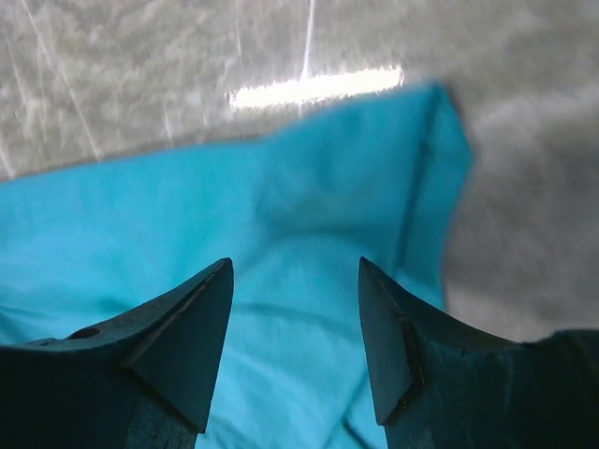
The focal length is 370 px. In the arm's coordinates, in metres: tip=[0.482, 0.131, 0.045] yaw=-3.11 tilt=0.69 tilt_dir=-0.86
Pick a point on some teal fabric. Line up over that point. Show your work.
Teal fabric: pixel (362, 178)
Going straight down, the gripper lands at: (318, 248)
Error right in the picture: about 0.020 m
Error up in the picture: about 0.034 m
Picture right, in the arm's axes = (cos(yaw), sin(yaw)) = (cos(-3.11), sin(-3.11)) = (-1.000, -0.032)
Picture up, in the arm's axes = (-sin(yaw), cos(yaw)) = (0.032, -1.000)
Move = error right * picture right + error up * picture up = 0.020 * (-1.000, -0.032) + 0.034 * (0.032, -1.000) = (-0.019, -0.035) m
Target = tip + move = (0.482, 0.131) + (-0.019, -0.035) = (0.463, 0.096) m
Distance to move = sqrt((-0.019)^2 + (-0.035)^2) = 0.040 m
Lined up before moving (within 0.02 m)? 0.040 >= 0.02, so no
